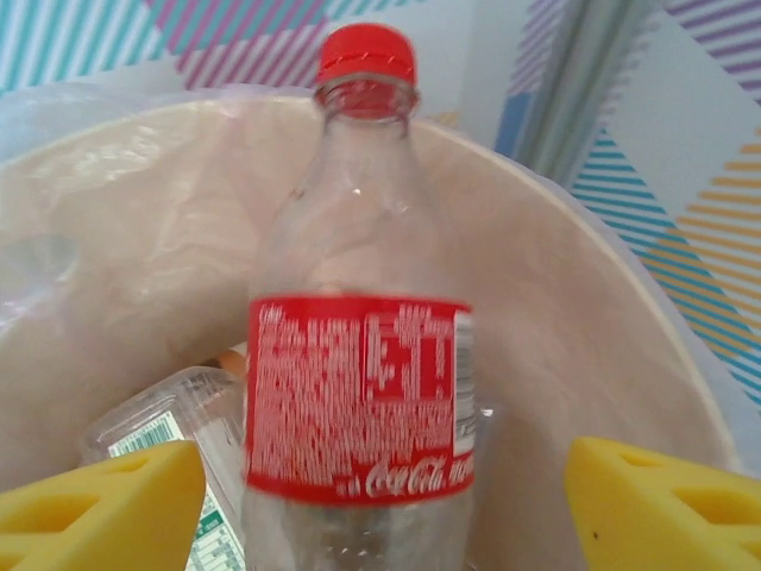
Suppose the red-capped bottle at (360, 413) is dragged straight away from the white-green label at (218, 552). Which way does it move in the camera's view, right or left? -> Right.
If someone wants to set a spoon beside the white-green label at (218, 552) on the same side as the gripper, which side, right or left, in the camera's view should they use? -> Right.
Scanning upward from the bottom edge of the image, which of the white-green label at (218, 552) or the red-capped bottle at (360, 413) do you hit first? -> The white-green label.
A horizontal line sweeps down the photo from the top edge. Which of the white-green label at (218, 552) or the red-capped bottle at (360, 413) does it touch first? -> The red-capped bottle.
